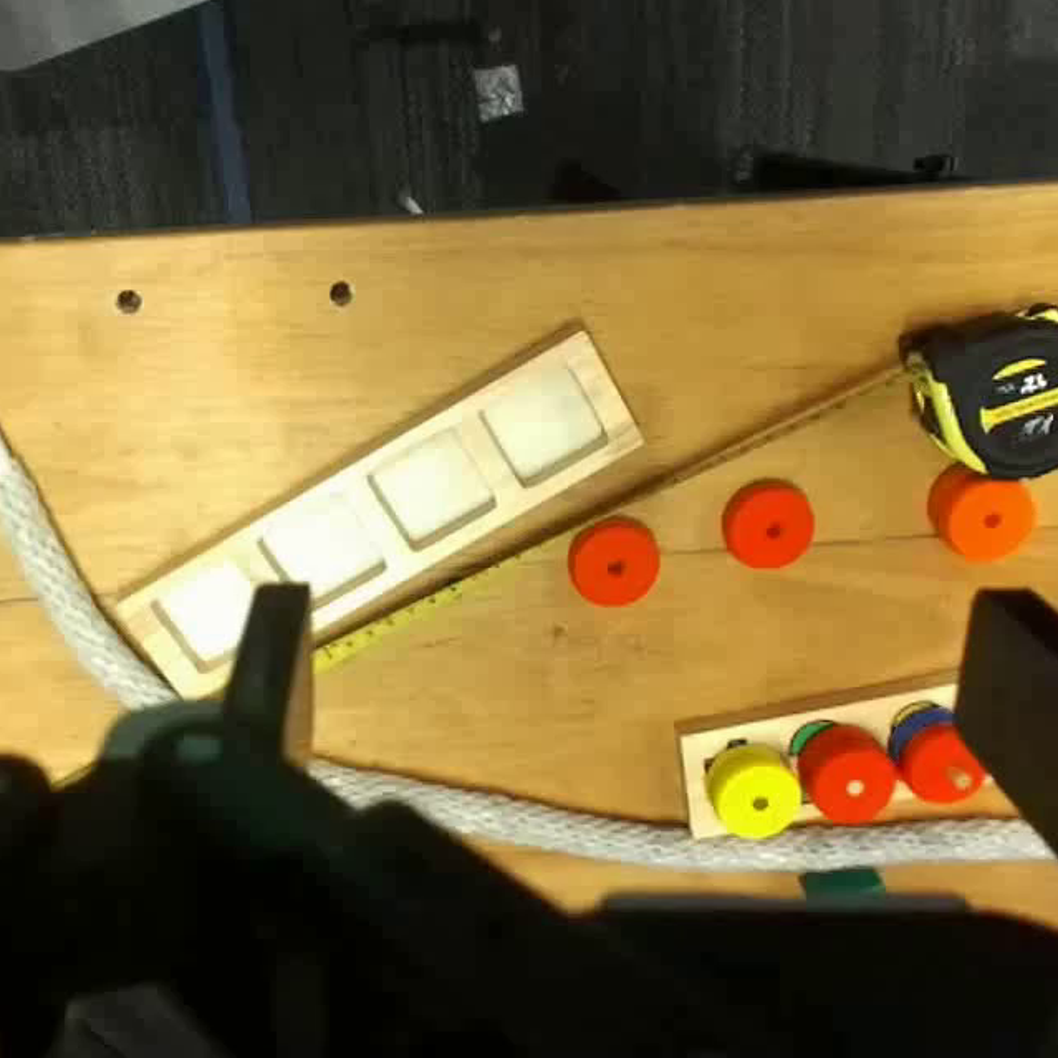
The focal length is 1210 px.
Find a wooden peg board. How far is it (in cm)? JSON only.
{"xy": [530, 434], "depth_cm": 47.6}
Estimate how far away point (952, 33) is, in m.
1.326
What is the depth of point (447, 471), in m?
0.481
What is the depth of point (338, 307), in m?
0.461
